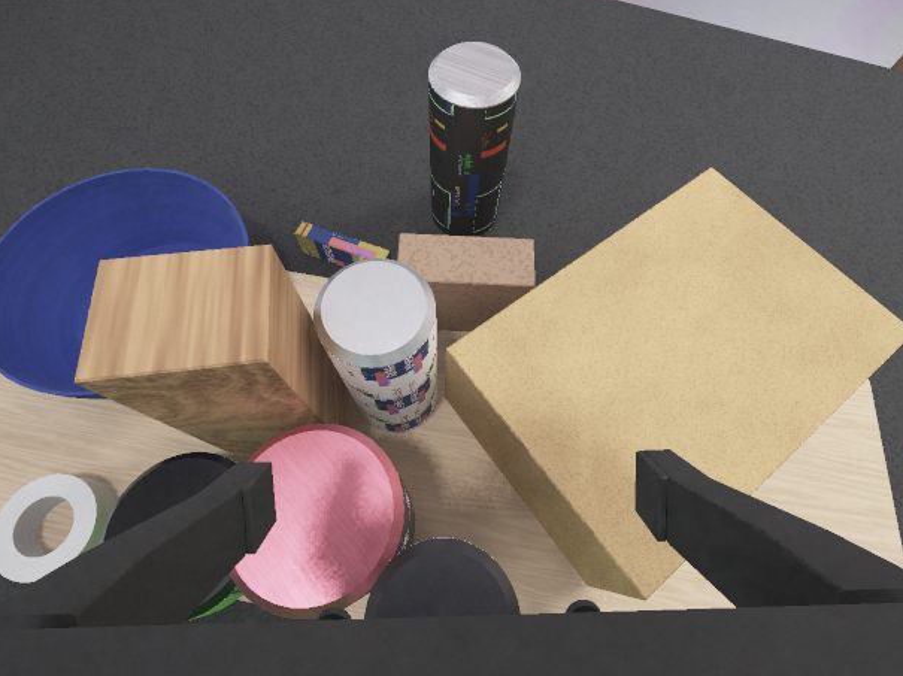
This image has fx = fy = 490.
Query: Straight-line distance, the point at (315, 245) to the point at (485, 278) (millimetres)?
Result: 142mm
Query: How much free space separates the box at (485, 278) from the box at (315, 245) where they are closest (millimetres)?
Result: 16mm
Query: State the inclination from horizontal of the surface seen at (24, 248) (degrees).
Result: 78 degrees
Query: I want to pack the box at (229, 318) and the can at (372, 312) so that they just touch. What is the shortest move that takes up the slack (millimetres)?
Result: 6mm
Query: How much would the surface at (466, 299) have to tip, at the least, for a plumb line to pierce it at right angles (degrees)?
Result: 90 degrees
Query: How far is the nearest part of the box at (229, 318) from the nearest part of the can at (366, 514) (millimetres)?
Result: 5mm
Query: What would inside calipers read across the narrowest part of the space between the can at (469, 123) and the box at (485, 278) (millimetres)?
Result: 44mm
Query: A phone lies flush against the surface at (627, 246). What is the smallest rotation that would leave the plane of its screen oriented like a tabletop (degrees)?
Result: 0 degrees
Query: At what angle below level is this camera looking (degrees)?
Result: 67 degrees
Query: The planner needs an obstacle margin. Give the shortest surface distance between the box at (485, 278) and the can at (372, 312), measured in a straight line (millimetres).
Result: 22mm
